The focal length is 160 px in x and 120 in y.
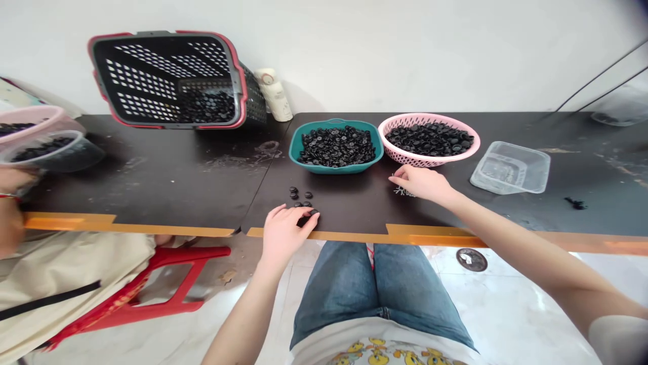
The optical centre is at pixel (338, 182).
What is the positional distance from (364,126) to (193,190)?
49.9 cm

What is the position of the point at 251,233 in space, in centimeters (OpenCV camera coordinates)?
(-17.8, 13.8, 32.9)

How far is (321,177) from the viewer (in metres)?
0.433

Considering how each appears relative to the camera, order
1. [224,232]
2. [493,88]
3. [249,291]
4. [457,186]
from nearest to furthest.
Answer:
[249,291] < [224,232] < [457,186] < [493,88]

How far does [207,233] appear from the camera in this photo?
0.332 m

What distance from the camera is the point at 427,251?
859 millimetres

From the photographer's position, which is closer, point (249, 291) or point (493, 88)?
point (249, 291)

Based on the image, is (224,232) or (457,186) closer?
(224,232)

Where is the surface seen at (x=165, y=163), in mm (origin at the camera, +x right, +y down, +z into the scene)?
(-517, -75, 481)

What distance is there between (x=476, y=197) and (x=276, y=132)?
627 mm

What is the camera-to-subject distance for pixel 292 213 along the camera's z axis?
292 mm

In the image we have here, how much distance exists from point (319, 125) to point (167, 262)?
871mm

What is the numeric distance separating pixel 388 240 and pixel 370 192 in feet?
0.467

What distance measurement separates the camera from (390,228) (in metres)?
0.325

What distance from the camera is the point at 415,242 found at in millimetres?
308

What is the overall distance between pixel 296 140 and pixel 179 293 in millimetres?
1112

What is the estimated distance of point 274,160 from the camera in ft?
1.508

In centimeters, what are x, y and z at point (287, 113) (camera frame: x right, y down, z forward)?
(-17.6, -32.0, 55.8)

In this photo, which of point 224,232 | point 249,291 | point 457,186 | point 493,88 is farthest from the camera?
point 493,88

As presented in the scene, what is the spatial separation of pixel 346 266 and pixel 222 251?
96.4cm

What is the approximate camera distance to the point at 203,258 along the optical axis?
81.7 centimetres

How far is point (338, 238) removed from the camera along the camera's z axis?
0.320 meters

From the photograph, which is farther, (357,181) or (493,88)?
(493,88)
